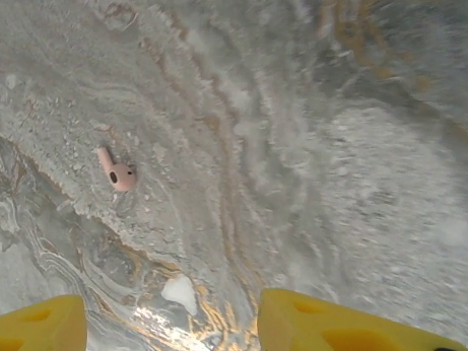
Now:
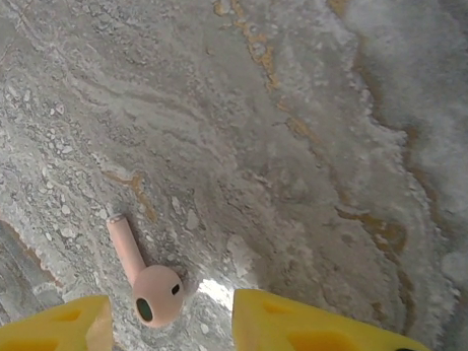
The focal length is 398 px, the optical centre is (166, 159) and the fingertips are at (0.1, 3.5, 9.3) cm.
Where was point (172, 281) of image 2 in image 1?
[128, 169]
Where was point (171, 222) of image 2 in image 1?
[127, 145]
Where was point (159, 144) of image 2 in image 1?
[120, 108]
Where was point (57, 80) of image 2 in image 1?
[72, 89]
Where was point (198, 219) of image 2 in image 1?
[139, 139]
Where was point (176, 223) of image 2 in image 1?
[129, 144]
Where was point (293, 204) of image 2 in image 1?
[177, 120]
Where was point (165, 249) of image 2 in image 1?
[125, 159]
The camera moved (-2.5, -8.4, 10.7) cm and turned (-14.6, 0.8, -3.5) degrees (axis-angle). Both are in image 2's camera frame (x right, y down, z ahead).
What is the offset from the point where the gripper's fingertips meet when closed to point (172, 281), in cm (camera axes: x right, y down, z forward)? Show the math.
Match in image 1: (128, 169)
Lens distortion: small
Without the rotation = (128, 169) rotated by (14.6, -0.8, 3.5) degrees = (124, 63)
Disparity in y = 63 - 281 = -218 px
Pixels from centre = 63 - 159 = -96 px
Depth = (focal length × move down - pixels from centre × move ahead) / disparity = (398 × (-8.4) - (-96) × 10.7) / (-218) = (-3343.2 - (-1027.2)) / (-218) = -2316 / (-218) = 10.6 cm
Right of the camera = (x - centre x) × depth / focal length = (172 - 166) × 10.6 / 398 = 0.2 cm
Down from the camera = (y - centre y) × depth / focal length = (281 - 159) × 10.6 / 398 = 3.2 cm
From the fingertips = (right, down, depth) - fingertips = (0.2, 3.2, 10.6) - (0.1, 3.5, 9.3) = (0.1, -0.3, 1.3) cm
Between the fingers? maybe
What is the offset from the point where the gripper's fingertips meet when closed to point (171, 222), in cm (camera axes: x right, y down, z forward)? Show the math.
Match in image 1: (127, 145)
Lens distortion: small
Without the rotation = (127, 145) rotated by (14.6, -0.8, 3.5) degrees = (124, 38)
Disparity in y = 38 - 222 = -184 px
Pixels from centre = 38 - 159 = -121 px
Depth = (focal length × move down - pixels from centre × move ahead) / disparity = (398 × (-8.4) - (-121) × 10.7) / (-184) = (-3343.2 - (-1294.7)) / (-184) = -2048.5 / (-184) = 11.1 cm
Right of the camera = (x - centre x) × depth / focal length = (171 - 166) × 11.1 / 398 = 0.1 cm
Down from the camera = (y - centre y) × depth / focal length = (222 - 159) × 11.1 / 398 = 1.8 cm
From the fingertips = (right, down, depth) - fingertips = (0.1, 1.8, 11.1) - (0.1, 3.5, 9.3) = (0.0, -1.7, 1.8) cm
Between the fingers? no
